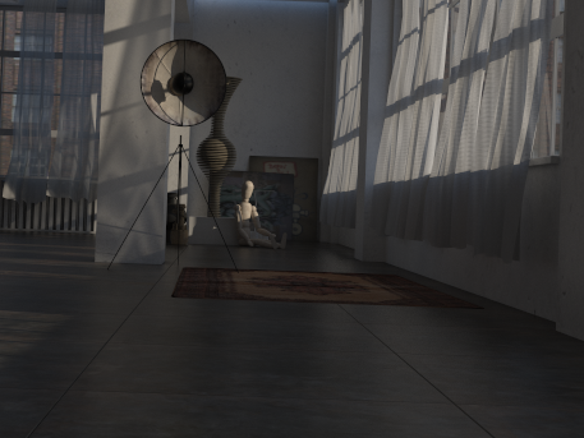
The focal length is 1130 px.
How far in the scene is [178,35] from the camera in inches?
723

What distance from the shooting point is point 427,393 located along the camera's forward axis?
342cm

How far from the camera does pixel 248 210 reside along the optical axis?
15.3m

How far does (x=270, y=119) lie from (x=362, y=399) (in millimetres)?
15752

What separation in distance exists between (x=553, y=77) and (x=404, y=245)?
4.49 metres

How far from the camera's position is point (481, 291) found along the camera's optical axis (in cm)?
763

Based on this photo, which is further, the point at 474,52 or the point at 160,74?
the point at 160,74

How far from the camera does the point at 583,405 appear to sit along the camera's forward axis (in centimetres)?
334

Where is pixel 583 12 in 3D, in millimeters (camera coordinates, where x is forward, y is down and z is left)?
(5246, -951, -1333)

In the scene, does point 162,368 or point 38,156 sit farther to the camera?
point 38,156

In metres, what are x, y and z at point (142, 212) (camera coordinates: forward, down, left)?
(9.89, -0.06, 1.32)

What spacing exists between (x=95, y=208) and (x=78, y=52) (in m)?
2.58

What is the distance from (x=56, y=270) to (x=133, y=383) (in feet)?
17.5

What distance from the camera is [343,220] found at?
14213mm

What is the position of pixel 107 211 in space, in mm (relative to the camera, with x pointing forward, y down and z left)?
(9868, -68, 1617)

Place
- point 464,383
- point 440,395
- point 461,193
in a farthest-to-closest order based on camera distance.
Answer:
point 461,193
point 464,383
point 440,395

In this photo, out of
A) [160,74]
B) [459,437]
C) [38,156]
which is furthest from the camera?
[38,156]

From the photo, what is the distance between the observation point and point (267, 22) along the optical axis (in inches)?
742

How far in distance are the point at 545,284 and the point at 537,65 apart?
117 cm

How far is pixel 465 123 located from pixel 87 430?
5276 millimetres

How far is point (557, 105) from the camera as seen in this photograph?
643cm

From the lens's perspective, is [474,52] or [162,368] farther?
[474,52]

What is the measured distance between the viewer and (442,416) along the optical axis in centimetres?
304
